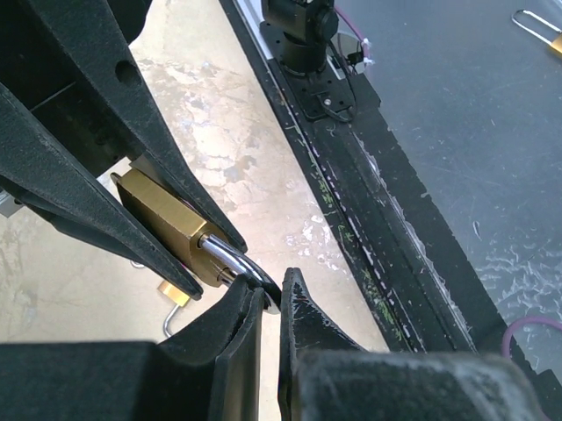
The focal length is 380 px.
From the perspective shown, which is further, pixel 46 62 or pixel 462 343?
pixel 462 343

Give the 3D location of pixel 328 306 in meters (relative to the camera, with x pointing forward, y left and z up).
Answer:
(0.431, -0.055, -0.110)

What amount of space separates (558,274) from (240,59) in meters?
0.52

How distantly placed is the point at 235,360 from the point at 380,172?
1.500 ft

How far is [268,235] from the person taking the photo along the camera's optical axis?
0.47m

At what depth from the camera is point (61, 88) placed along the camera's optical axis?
131 mm

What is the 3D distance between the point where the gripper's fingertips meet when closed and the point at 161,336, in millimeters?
317

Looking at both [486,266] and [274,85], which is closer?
[486,266]

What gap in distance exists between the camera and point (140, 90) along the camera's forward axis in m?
0.13

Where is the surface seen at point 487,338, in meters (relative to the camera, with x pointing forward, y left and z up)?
(0.410, -0.231, -0.143)

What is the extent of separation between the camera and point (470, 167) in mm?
498

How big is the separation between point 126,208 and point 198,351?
0.09 meters

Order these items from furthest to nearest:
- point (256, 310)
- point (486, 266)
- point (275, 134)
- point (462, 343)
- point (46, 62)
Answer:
1. point (275, 134)
2. point (486, 266)
3. point (462, 343)
4. point (46, 62)
5. point (256, 310)

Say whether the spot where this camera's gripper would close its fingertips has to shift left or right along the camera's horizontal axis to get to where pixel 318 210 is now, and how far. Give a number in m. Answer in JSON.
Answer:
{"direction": "right", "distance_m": 0.051}

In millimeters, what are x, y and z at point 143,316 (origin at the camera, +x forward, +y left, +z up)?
(424, 153, -118)

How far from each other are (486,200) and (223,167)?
0.34 m

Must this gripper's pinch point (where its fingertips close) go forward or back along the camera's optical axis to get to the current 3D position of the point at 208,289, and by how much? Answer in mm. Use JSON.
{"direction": "forward", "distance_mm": 289}

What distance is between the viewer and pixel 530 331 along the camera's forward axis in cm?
41.2

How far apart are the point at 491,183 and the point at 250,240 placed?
0.32 meters

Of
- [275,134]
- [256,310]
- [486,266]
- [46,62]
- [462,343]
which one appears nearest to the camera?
[256,310]

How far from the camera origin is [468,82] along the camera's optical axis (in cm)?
55.7

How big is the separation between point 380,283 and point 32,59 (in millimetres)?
398

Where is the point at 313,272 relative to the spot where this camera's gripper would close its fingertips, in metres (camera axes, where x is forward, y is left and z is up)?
(0.299, -0.041, -0.047)

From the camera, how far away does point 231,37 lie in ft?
1.96

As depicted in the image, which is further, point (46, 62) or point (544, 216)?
point (544, 216)

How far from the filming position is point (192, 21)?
610 millimetres

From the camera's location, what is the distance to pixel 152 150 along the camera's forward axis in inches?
5.31
